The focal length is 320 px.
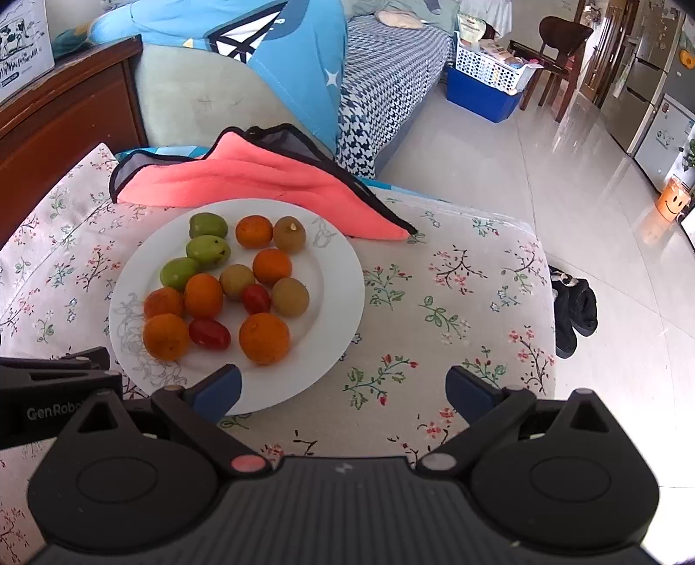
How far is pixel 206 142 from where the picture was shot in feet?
1.295

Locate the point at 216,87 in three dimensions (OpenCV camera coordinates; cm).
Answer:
(-15.6, -25.5, 32.3)

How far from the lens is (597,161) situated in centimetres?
143.9

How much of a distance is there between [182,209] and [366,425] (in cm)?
27.6

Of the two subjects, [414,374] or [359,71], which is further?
[359,71]

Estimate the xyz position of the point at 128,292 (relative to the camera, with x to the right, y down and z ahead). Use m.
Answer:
(-0.175, 0.000, 0.223)

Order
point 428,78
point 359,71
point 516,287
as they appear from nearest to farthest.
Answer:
point 516,287
point 359,71
point 428,78

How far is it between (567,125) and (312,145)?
241.2 centimetres

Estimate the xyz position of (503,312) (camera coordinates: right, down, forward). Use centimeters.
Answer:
(14.2, 1.8, 26.1)

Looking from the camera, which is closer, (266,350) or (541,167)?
(266,350)

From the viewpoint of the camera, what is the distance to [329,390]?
0.684ft

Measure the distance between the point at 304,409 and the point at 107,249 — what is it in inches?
9.92

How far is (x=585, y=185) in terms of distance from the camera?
116.9 centimetres

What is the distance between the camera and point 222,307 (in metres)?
0.218

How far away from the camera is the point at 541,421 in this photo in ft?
0.244

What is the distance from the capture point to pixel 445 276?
27.8 centimetres

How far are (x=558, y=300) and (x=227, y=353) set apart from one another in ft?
2.194

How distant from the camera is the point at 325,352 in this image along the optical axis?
20.8 cm

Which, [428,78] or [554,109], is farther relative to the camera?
[554,109]

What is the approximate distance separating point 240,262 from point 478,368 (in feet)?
0.684

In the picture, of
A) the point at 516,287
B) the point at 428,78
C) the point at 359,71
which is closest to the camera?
the point at 516,287

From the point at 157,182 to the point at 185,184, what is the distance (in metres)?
0.033

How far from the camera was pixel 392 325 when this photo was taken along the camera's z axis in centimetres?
24.3
